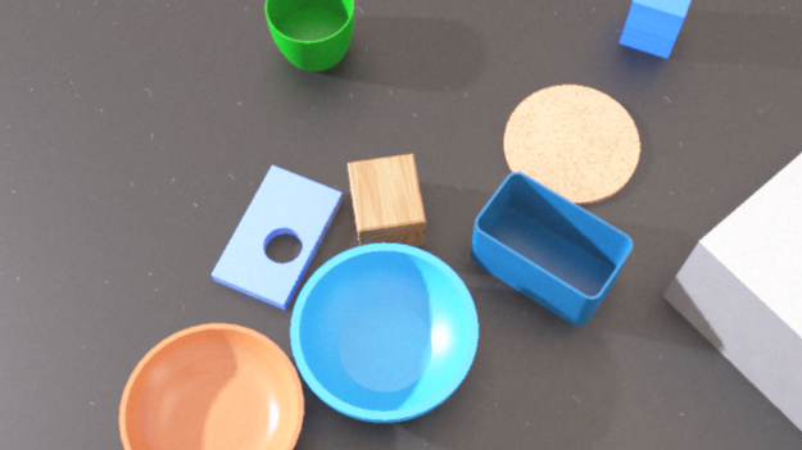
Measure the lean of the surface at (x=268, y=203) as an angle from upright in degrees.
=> 90 degrees
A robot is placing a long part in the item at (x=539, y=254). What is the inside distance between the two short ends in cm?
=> 7.9 cm
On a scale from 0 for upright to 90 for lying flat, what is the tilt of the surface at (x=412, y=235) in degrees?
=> 0 degrees
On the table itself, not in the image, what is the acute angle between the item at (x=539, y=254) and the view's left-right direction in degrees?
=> 35 degrees
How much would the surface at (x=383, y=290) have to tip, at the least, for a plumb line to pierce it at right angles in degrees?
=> 38 degrees
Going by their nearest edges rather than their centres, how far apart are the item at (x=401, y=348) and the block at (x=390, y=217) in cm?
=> 1.1 cm
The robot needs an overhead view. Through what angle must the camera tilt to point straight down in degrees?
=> 26 degrees
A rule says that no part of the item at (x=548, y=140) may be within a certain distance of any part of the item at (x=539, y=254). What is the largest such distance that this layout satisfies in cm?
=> 1.4 cm
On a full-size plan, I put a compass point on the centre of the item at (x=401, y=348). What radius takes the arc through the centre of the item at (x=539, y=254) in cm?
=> 10.9 cm
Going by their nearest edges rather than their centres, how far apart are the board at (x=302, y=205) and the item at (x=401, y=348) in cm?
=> 2.1 cm
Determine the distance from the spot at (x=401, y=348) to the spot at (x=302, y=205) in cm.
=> 10.9 cm
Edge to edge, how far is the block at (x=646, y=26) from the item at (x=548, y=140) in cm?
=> 4.3 cm
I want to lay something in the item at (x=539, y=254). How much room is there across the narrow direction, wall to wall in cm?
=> 4.3 cm
